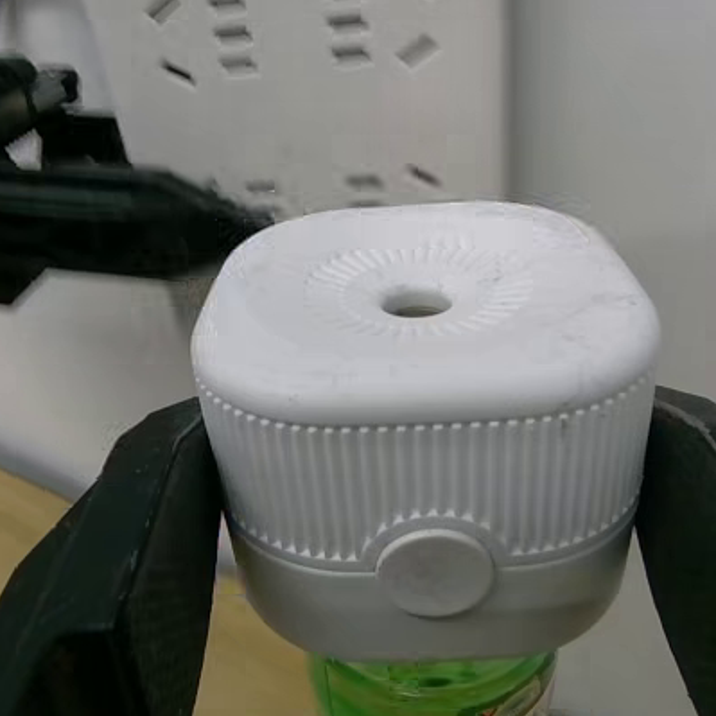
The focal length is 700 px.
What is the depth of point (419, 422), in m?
0.07
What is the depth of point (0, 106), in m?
0.17
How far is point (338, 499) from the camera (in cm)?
7.4
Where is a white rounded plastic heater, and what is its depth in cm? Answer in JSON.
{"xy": [422, 399], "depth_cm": 7.0}
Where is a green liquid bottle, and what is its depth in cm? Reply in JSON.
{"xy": [436, 698], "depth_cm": 9.4}
